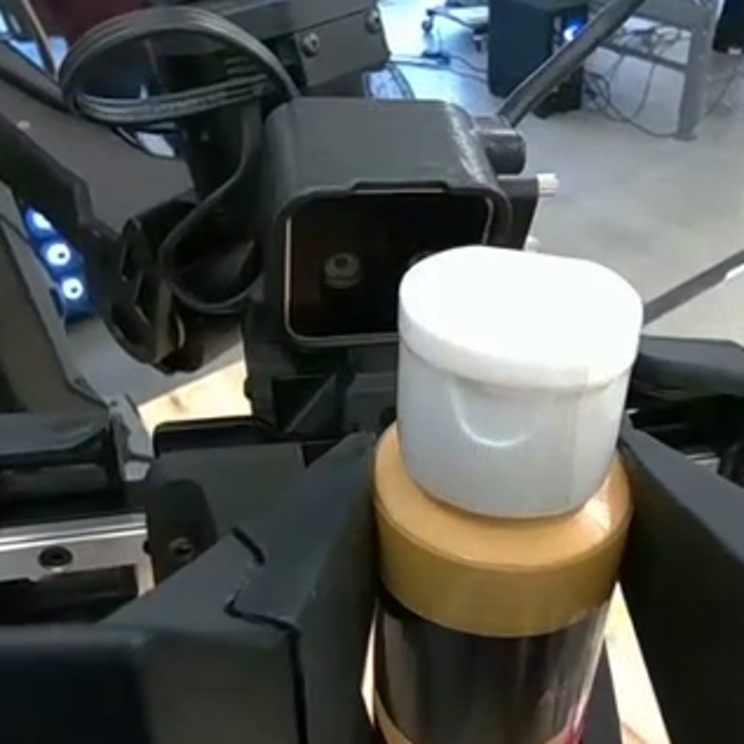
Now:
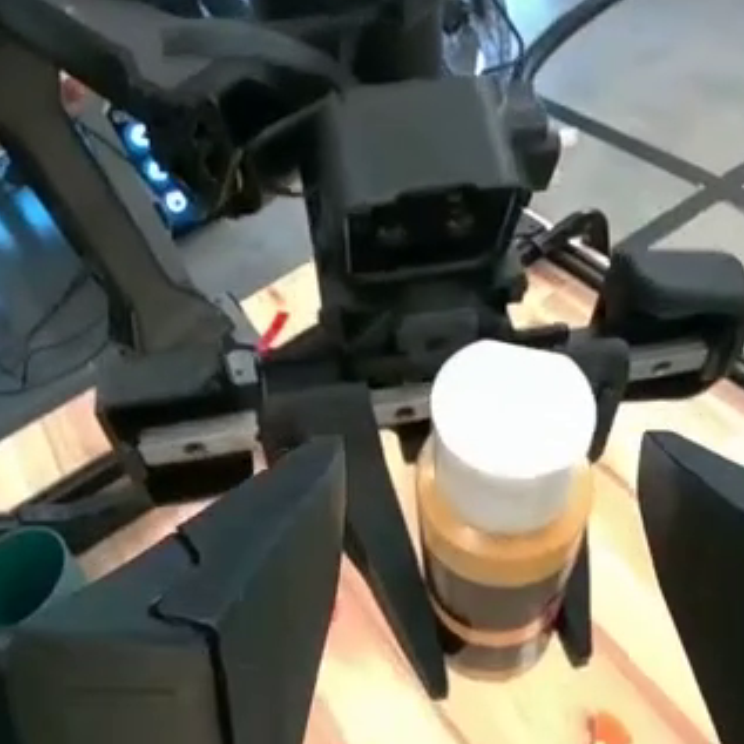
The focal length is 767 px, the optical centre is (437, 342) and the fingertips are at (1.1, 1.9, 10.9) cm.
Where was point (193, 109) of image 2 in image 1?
[122, 236]
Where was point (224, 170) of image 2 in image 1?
[155, 309]
